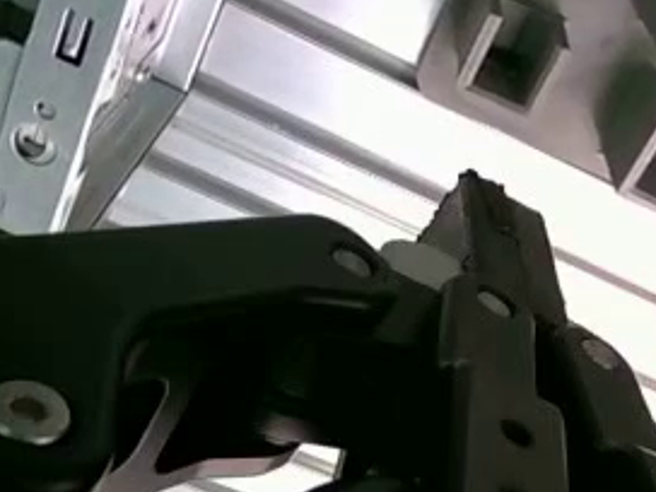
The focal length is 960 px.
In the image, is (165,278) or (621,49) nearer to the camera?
(165,278)

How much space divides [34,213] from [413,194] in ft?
0.662

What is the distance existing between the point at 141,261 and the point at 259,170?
300mm

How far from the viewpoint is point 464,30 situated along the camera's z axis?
0.347m

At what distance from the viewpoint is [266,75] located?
378 mm

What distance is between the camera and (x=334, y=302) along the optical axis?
0.108 metres

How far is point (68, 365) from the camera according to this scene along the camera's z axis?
0.271 ft

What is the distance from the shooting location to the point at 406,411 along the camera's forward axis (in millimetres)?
108

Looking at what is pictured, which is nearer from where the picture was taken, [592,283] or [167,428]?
[167,428]

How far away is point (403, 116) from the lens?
0.379 metres

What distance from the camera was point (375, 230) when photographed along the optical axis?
0.405 meters

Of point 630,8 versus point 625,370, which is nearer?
point 625,370

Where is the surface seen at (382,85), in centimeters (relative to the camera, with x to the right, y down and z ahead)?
(2.2, -6.2, 37.4)

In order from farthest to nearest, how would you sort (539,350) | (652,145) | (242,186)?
(242,186), (652,145), (539,350)

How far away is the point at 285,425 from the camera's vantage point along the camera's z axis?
11.3 cm

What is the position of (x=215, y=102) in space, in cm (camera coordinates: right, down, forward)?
(-4.3, -5.6, 38.6)

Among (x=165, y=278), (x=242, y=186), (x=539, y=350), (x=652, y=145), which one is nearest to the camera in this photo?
(x=165, y=278)

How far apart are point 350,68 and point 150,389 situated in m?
0.286

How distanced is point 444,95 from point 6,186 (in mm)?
195

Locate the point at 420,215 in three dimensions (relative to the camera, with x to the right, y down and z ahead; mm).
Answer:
(39, -12, 399)

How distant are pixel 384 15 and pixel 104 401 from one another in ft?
0.983

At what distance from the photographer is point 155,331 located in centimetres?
9.3

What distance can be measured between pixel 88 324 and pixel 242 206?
32.1cm
